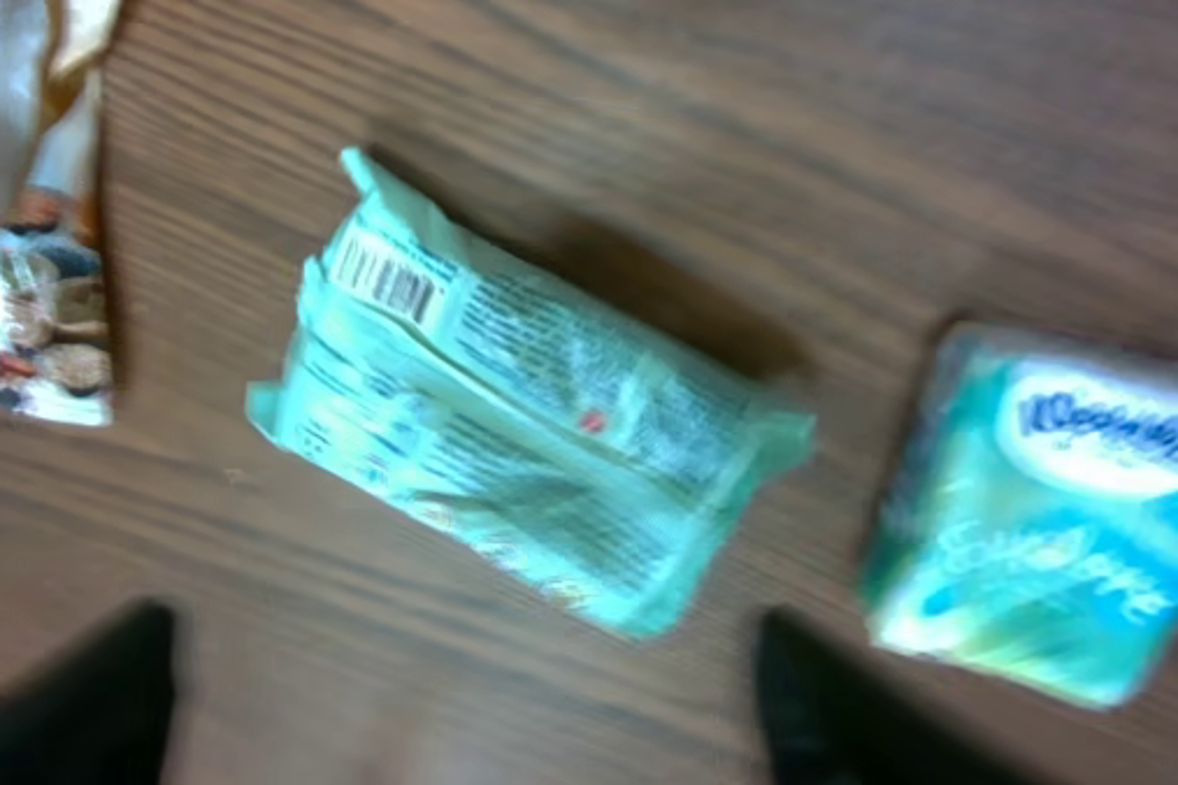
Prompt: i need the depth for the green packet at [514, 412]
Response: 17.9 cm

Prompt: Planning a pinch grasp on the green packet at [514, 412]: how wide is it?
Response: 7.1 cm

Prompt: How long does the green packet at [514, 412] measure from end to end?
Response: 12.0 cm

